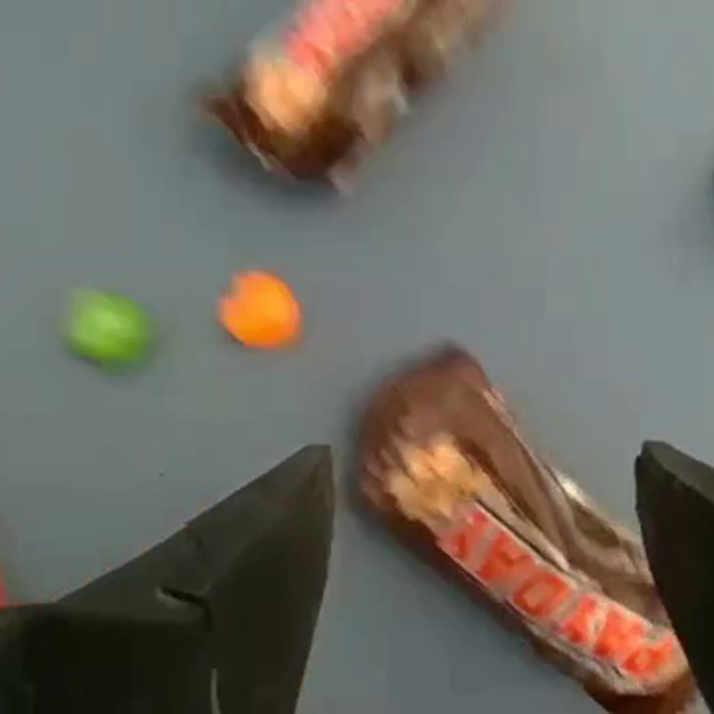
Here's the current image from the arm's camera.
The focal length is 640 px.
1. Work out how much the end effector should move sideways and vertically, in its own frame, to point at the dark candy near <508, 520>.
0.007 m to the right / 0.020 m down.
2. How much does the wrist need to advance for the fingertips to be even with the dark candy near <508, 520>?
Approximately 0.015 m.
